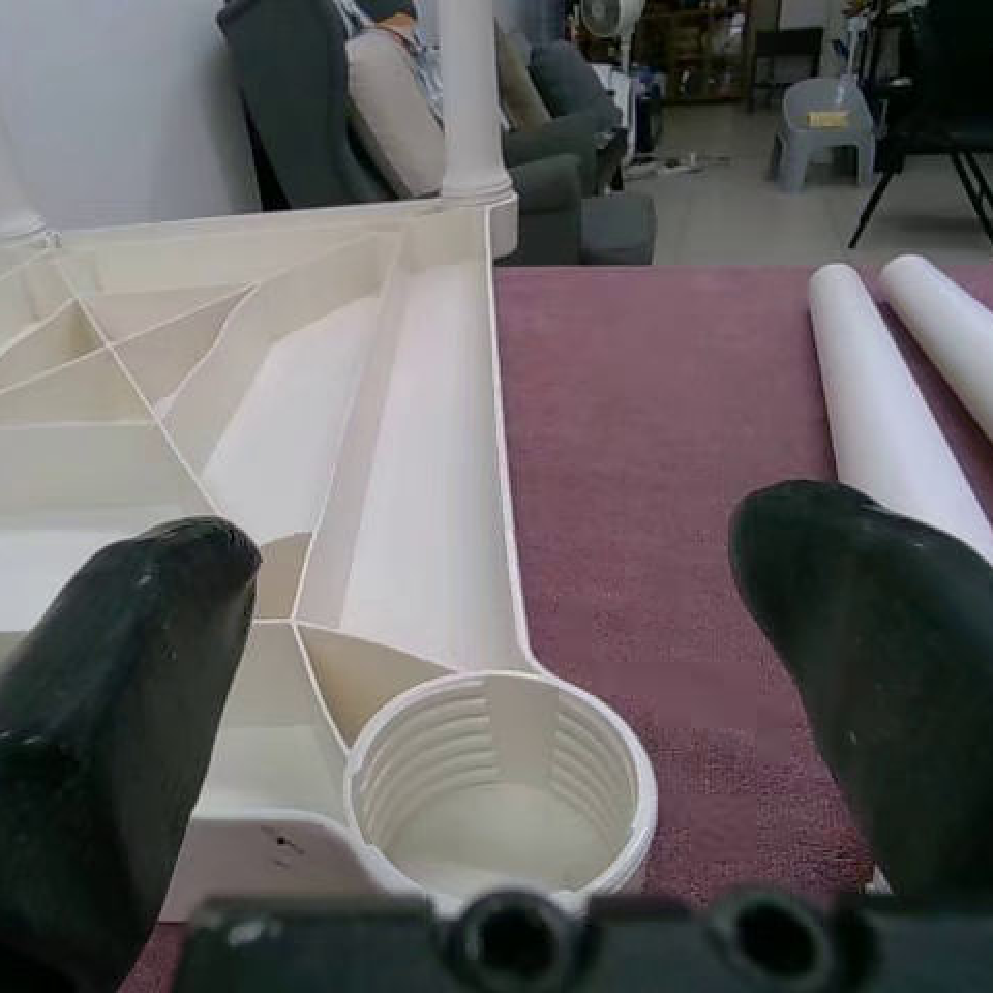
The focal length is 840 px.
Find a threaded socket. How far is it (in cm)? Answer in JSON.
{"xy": [493, 776], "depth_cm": 16.7}
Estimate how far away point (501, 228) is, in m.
0.493
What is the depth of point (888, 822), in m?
0.077
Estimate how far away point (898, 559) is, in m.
0.076
